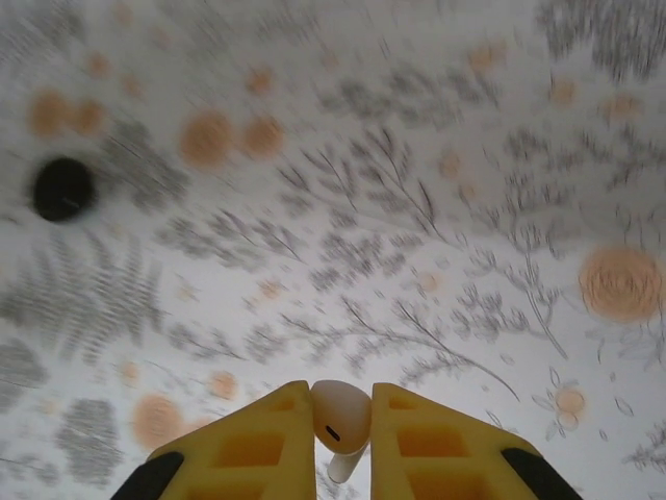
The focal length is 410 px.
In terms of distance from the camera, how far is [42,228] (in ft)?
1.02

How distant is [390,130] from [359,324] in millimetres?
116

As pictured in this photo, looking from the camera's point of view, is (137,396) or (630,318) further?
(137,396)

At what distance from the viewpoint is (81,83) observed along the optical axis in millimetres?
307

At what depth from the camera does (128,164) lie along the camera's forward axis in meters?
0.29

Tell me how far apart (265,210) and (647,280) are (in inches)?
8.40

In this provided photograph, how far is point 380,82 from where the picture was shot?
0.24m

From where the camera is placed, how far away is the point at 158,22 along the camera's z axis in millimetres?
291

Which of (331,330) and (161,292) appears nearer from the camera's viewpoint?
(331,330)

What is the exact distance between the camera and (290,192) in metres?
0.26

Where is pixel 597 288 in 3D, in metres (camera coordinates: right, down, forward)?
(0.135, 0.020, 0.207)

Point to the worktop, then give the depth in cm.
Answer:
(437, 156), 23.3 cm

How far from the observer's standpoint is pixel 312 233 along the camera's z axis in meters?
0.25

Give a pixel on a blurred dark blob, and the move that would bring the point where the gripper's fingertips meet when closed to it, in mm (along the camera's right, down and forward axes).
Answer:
[62,188], offset (-194, -79, 190)

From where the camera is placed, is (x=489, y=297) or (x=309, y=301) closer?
(x=489, y=297)

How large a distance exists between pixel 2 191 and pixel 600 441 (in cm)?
44.4

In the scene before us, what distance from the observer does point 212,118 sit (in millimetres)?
274

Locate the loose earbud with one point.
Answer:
(339,411)

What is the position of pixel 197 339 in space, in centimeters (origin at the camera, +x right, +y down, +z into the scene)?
(-9.2, 5.9, 26.8)

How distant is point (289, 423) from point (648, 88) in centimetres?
24.4
